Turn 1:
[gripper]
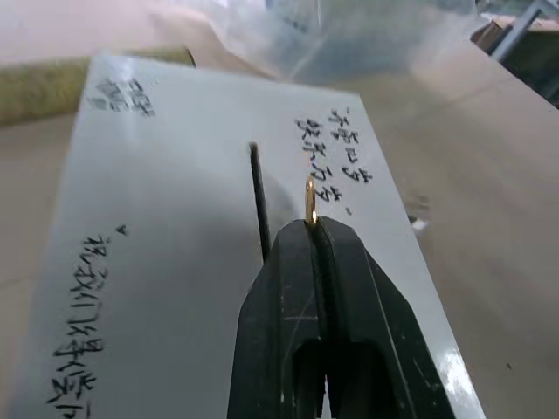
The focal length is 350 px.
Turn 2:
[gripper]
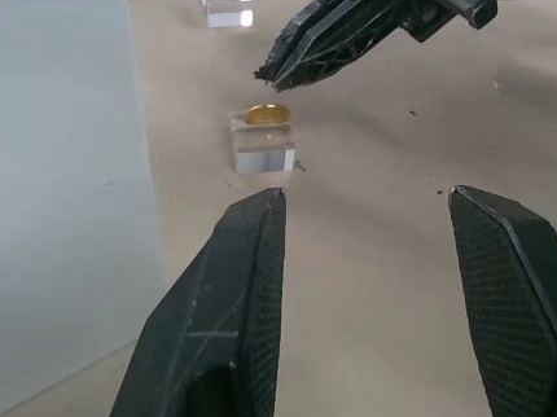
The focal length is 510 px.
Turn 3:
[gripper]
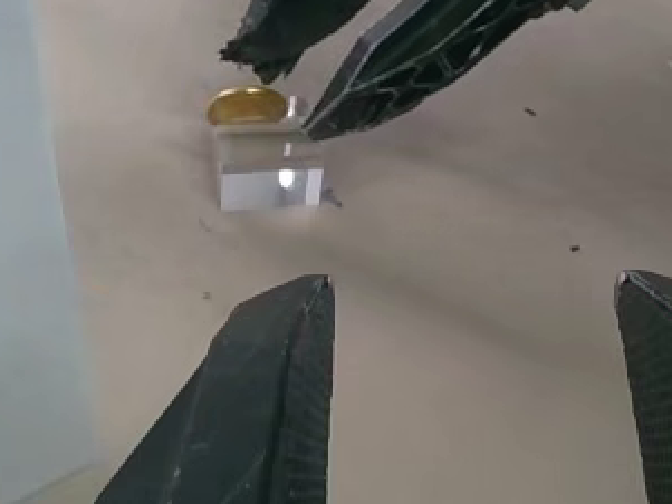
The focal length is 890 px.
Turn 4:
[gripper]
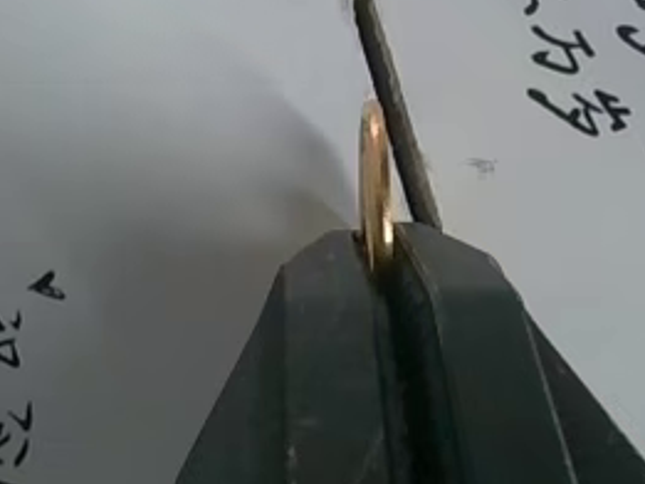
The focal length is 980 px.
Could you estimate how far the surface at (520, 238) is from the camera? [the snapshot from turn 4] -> 11.8 cm
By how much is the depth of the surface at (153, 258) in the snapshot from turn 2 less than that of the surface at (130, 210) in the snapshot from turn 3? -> 7.1 cm
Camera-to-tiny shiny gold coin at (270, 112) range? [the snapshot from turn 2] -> 24.6 cm
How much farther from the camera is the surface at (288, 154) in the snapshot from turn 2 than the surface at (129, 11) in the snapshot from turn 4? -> 12.7 cm
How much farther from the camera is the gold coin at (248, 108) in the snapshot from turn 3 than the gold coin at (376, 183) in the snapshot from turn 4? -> 14.3 cm
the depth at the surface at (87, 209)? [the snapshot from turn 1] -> 10.5 cm
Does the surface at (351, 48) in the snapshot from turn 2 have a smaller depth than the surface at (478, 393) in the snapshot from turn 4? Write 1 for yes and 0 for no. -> 0
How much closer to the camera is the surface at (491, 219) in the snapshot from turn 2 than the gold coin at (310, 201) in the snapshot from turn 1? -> 3.1 cm
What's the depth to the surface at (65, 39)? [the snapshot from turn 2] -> 10.4 cm
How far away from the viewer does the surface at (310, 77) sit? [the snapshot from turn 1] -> 37.2 cm
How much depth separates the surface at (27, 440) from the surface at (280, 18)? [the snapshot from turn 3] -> 7.0 cm
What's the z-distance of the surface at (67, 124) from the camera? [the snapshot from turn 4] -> 11.0 cm
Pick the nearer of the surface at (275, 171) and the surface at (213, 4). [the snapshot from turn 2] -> the surface at (275, 171)
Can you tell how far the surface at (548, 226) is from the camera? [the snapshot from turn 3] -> 25.0 cm
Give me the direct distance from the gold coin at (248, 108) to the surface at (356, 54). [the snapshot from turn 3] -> 4.4 cm
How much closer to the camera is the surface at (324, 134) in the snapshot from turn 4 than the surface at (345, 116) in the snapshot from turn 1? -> 4.6 cm
